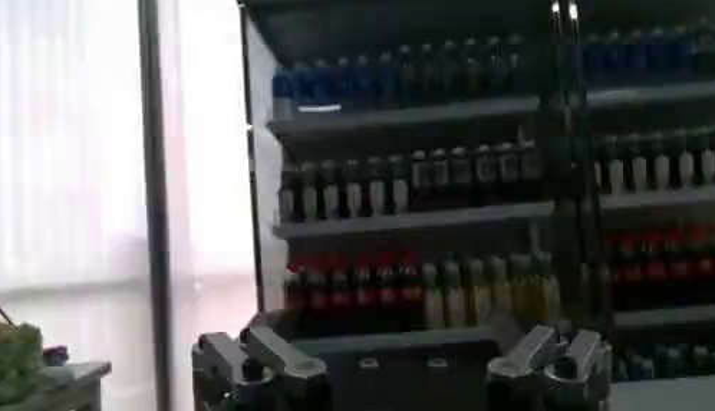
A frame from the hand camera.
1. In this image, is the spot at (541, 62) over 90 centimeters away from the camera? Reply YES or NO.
YES
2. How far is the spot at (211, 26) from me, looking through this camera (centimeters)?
226.5 centimeters
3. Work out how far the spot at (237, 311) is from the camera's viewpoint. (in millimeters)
2158 millimeters
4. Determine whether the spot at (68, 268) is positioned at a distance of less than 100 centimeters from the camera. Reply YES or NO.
NO
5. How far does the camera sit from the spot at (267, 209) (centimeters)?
148.7 centimeters
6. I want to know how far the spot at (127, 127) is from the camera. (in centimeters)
223.6 centimeters
